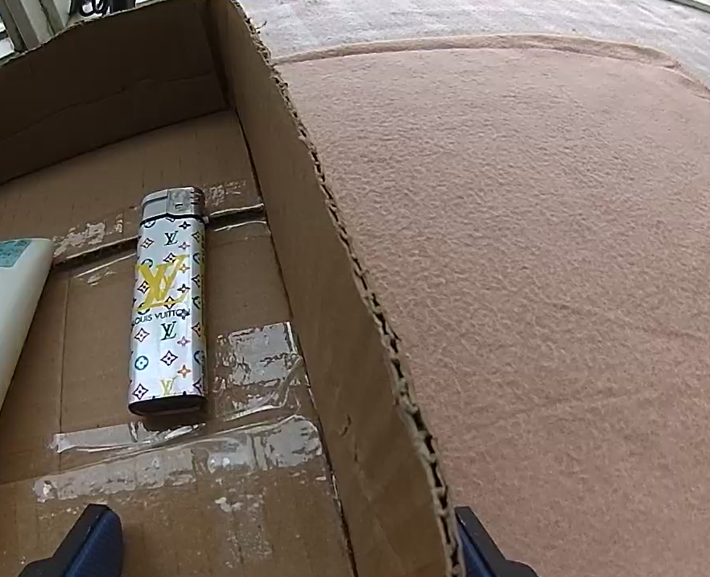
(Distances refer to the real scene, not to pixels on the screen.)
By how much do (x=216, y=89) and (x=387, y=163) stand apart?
3.22 inches

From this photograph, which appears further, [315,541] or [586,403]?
[586,403]

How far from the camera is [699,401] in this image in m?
0.13

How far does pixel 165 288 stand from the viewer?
0.459ft

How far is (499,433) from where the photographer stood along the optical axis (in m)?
0.13

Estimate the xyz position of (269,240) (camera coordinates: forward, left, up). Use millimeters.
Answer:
(164, 28, 16)

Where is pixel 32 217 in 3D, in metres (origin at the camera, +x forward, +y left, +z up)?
(0.180, 0.134, 0.036)

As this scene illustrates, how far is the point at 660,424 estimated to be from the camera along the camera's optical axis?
0.13 metres

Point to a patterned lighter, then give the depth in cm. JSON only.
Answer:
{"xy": [168, 306], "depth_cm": 13.6}

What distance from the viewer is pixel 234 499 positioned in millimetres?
114

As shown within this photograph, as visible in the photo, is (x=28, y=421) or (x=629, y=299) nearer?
(x=28, y=421)

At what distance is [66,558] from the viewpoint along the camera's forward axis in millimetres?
72

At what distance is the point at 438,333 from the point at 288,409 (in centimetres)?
5.2

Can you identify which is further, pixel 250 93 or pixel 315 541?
pixel 250 93

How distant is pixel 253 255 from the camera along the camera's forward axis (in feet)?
0.53

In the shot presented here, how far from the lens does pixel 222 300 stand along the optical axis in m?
0.15

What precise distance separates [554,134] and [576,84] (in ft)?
0.25

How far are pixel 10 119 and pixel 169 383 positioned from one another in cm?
15.4

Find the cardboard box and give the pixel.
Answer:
(356, 322)
